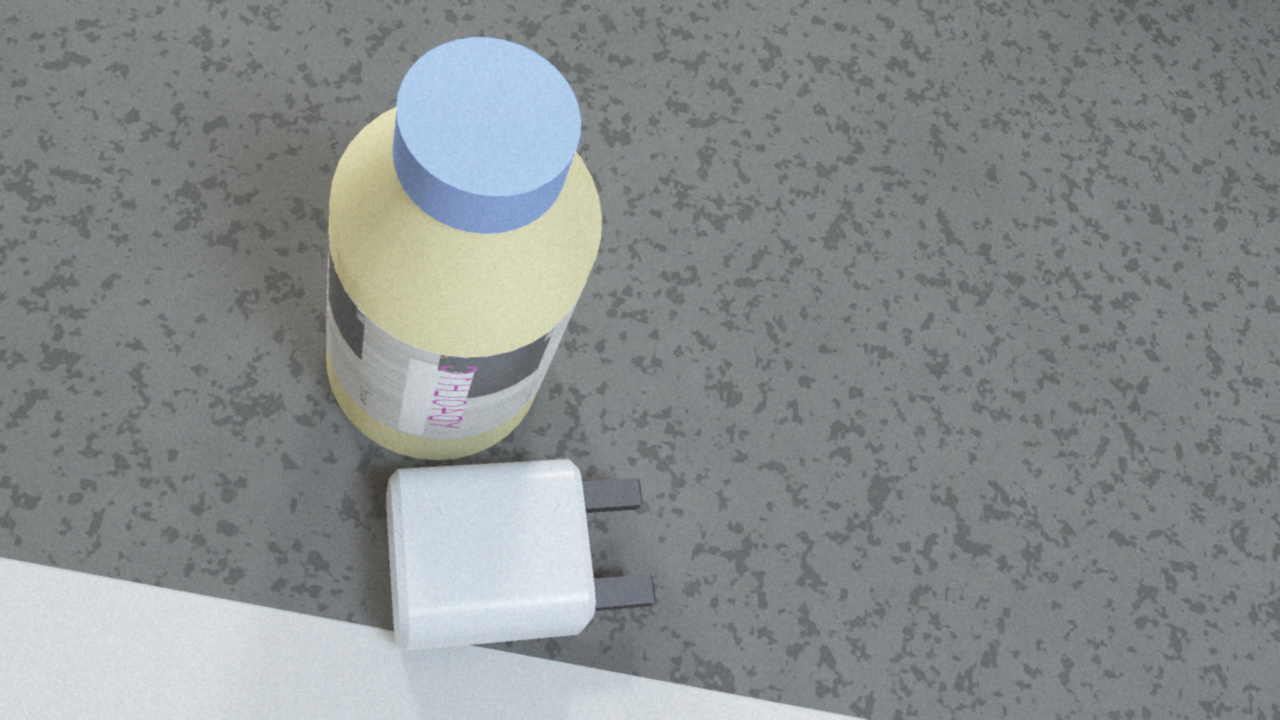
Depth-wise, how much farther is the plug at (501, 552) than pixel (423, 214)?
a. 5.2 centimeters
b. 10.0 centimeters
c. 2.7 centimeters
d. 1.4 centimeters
a
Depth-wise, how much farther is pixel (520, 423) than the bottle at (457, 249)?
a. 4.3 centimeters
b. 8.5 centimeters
b
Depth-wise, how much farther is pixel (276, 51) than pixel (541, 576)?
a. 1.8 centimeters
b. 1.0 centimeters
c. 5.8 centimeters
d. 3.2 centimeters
c
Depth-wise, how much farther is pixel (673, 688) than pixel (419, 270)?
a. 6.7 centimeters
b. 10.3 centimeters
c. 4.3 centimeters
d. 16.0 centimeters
a
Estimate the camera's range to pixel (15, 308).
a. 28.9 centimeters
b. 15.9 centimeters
a
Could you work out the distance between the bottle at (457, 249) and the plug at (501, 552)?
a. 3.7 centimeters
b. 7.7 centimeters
b
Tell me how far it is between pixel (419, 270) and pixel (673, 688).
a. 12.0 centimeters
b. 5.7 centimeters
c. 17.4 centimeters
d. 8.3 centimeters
a
